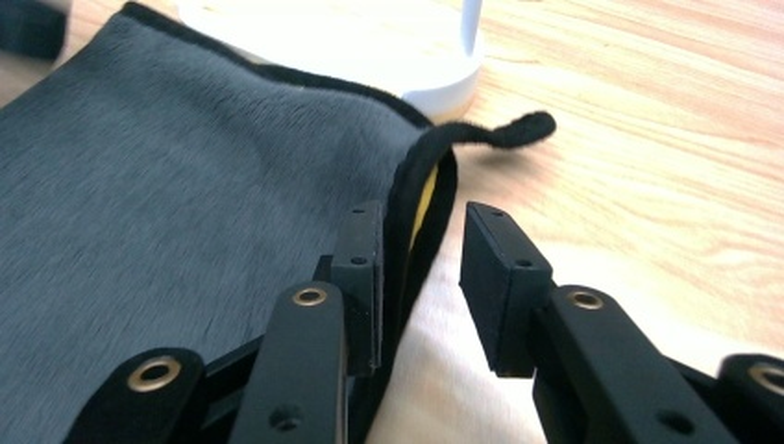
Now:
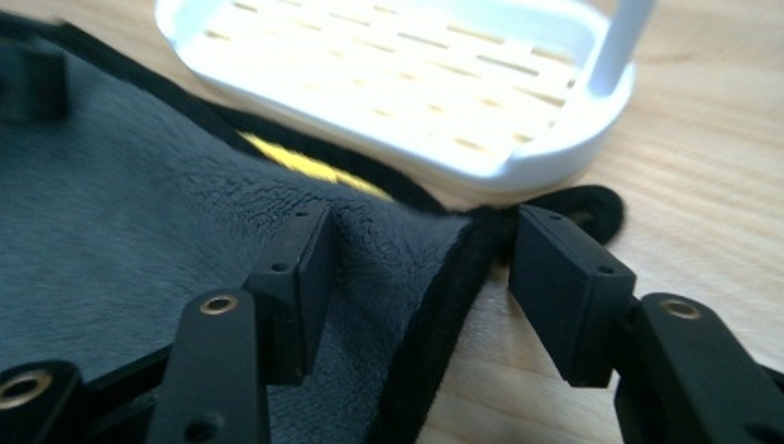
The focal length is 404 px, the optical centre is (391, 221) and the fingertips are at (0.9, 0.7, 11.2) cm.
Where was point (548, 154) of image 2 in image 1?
[438, 89]
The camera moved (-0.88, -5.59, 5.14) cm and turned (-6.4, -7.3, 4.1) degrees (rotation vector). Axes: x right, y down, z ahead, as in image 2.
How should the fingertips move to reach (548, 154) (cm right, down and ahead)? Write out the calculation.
Same point in image 1: (438, 89)
Lens distortion: small
With the camera's turn undone = (438, 89) rotated by (6.4, 7.3, -4.1) degrees = (483, 28)
Disparity in y = 28 - 154 = -126 px
Pixels from centre = 28 - 221 = -193 px
Depth = (focal length · move down - pixels from centre · move ahead) / disparity = (404 · (-5.59) - (-193) · 5.14) / (-126) = (-2258.36 - (-992.02)) / (-126) = -1266.34 / (-126) = 10.1 cm
Right of the camera = (x - centre x) · depth / focal length = (548 - 391) · 10.1 / 404 = 3.9 cm
Down from the camera = (y - centre y) · depth / focal length = (154 - 221) · 10.1 / 404 = -1.7 cm
From the fingertips = (right, down, depth) - fingertips = (3.9, -1.7, 10.1) - (0.9, 0.7, 11.2) = (3.0, -2.4, -1.1) cm
Would closing now pinch that exact spot? no
